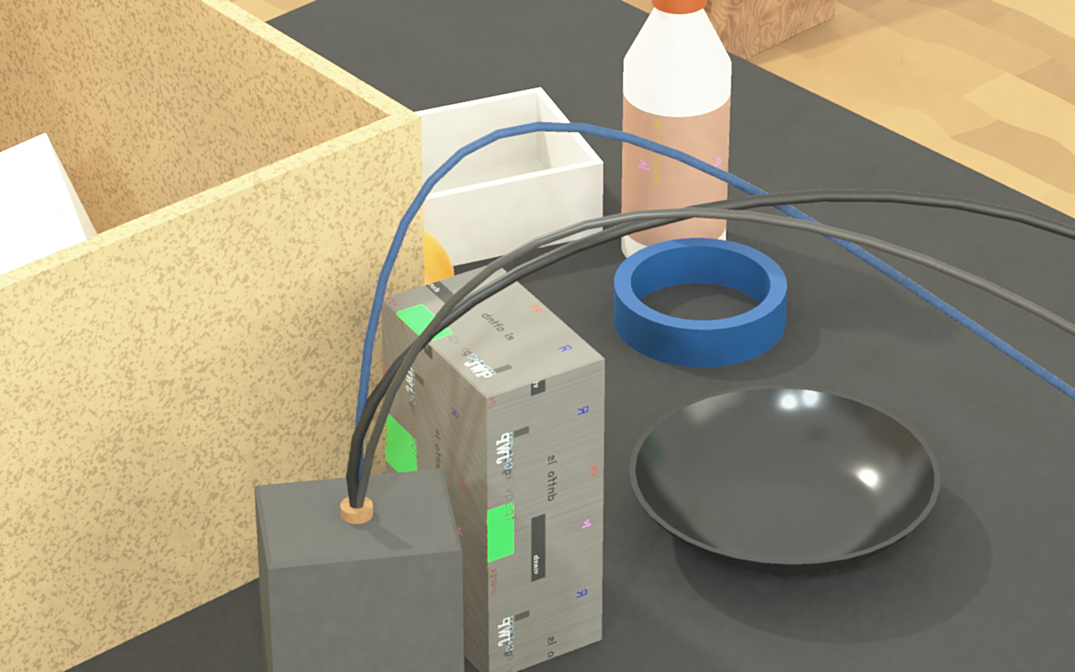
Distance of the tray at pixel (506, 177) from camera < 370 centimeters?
yes
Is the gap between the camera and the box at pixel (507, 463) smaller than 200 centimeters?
yes
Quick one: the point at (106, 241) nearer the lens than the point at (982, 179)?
yes
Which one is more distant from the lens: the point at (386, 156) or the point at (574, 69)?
the point at (574, 69)
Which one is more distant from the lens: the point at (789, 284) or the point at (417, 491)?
the point at (789, 284)
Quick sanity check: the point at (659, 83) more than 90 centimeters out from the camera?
yes
